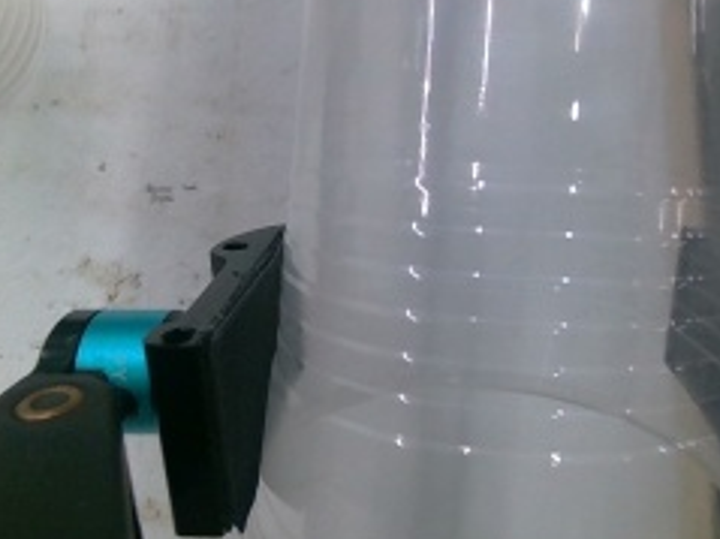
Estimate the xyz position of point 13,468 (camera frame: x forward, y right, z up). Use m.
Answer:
(0.060, -0.030, -0.017)

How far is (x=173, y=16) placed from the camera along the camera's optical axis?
0.763 ft

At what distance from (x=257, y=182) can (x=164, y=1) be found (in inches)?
2.99

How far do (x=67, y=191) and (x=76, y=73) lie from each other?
0.042 meters

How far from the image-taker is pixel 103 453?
0.063 m

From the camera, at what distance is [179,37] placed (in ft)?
0.757

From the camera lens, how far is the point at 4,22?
0.206m

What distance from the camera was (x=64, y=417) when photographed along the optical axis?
0.067m

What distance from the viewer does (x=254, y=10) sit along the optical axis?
0.230 metres

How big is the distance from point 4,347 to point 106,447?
0.573ft

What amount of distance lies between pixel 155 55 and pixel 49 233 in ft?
0.227

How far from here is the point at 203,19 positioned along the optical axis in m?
0.231

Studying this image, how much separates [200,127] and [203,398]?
166 millimetres

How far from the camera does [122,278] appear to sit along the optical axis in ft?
0.707

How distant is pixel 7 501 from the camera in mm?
57

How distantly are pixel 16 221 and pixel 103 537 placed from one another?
19.6cm

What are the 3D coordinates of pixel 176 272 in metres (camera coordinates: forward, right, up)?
(0.214, -0.058, -0.001)

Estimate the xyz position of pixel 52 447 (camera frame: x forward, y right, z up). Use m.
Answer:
(0.063, -0.028, -0.016)
